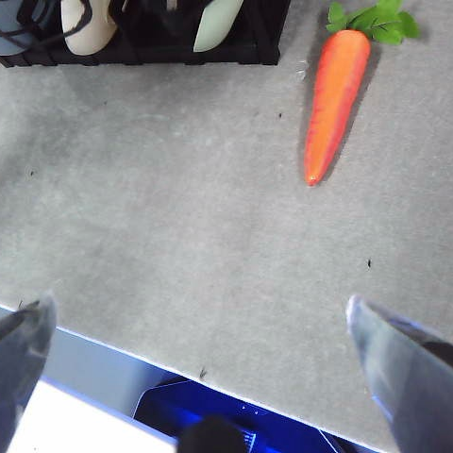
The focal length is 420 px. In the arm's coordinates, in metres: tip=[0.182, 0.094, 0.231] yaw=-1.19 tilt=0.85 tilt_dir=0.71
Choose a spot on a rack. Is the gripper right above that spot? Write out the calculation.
Rack: pixel (141, 33)
Where the gripper would land: (303, 373)
Offset right in the picture ≈ -0.149 m
Offset up in the picture ≈ 0.369 m
Picture right, in the arm's axes = (cos(yaw), sin(yaw)) = (cos(-1.19), sin(-1.19)) = (0.372, -0.928)
Picture up, in the arm's axes = (-sin(yaw), cos(yaw)) = (0.928, 0.372)
Move = offset right × picture right + offset up × picture up = -0.149 × (0.372, -0.928) + 0.369 × (0.928, 0.372) = (0.287, 0.276) m
New position = tip + move = (0.182, 0.094) + (0.287, 0.276) = (0.469, 0.370) m
Distance to move = √(0.287² + 0.276²) = 0.398 m
Lined up (within 0.02 m)? 0.398 ≥ 0.02, so no
